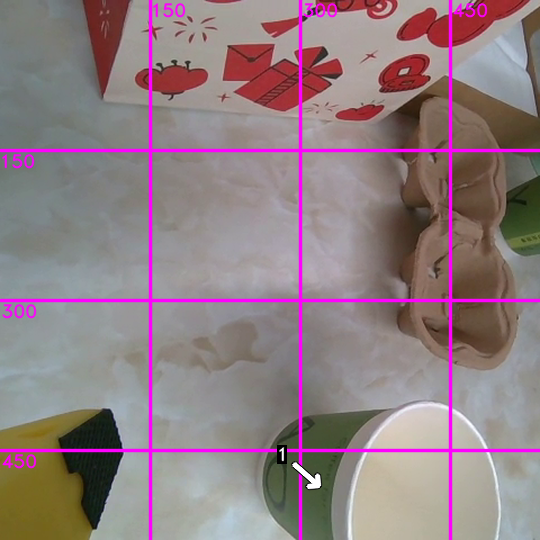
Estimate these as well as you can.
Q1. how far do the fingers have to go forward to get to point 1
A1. About 6cm.

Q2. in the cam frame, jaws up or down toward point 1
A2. Down.

